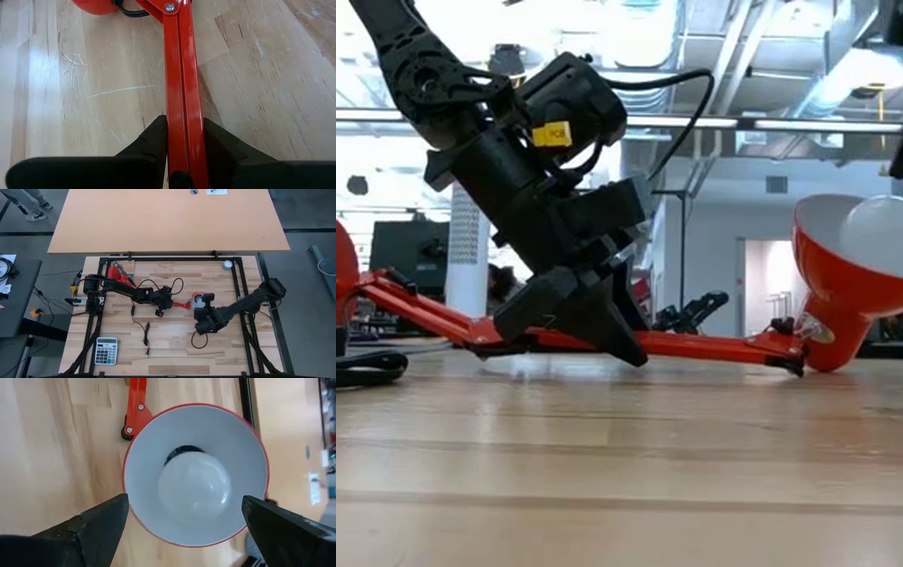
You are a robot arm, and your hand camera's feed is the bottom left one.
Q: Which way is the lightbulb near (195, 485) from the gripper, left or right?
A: Right
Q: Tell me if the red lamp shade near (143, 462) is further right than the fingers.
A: No
